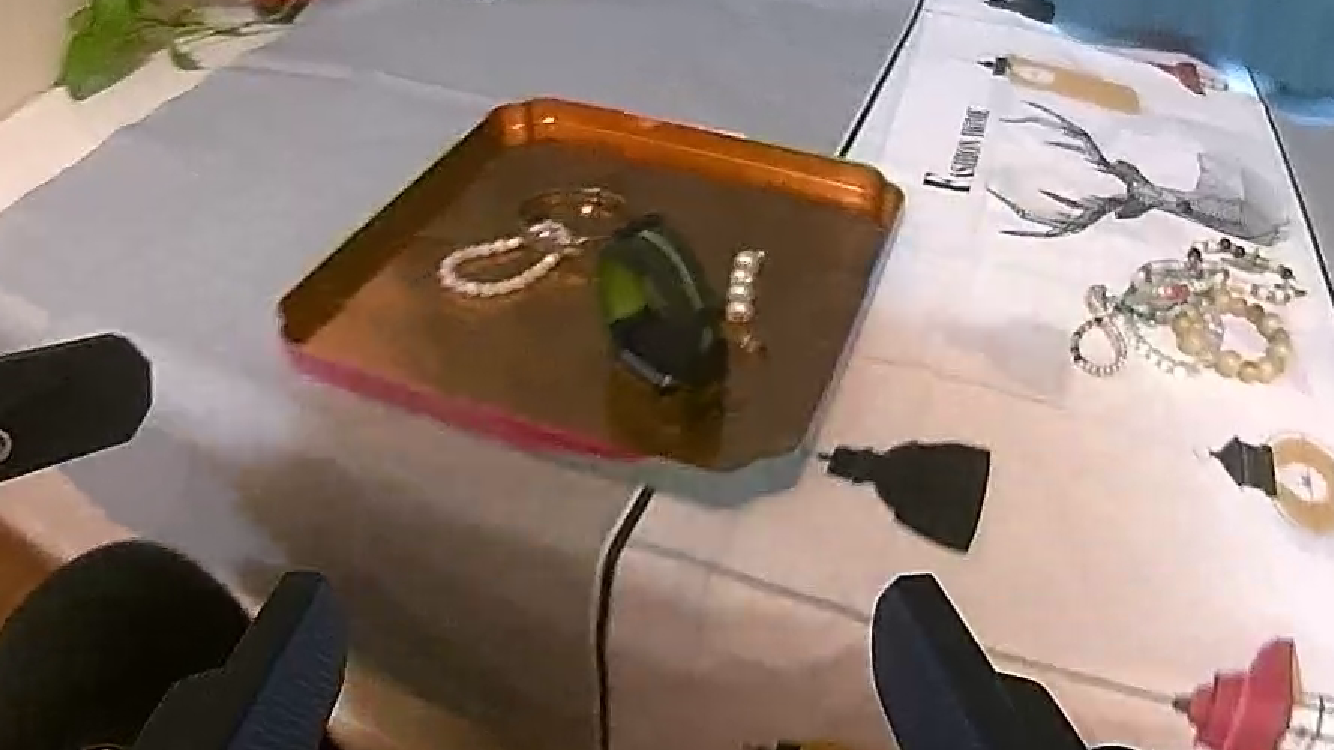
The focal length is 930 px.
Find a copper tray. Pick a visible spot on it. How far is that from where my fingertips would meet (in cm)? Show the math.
Where the fingertips would meet: at (611, 593), depth ~ 12.9 cm
Copper tray: at (521, 369), depth ~ 40.3 cm
Ahead = object depth - fingertip depth = 40.3 - 12.9 = 27.4 cm
Right of the fingertips ~ -3.7 cm
Down from the fingertips ~ -2.3 cm
Total distance = sqrt(ahead**2 + right**2 + down**2) = sqrt(27.4**2 + (-3.7)**2 + (-2.3)**2) = 27.7 cm
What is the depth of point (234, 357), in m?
0.415
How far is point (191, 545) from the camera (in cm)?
48.1
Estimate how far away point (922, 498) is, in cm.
33.5
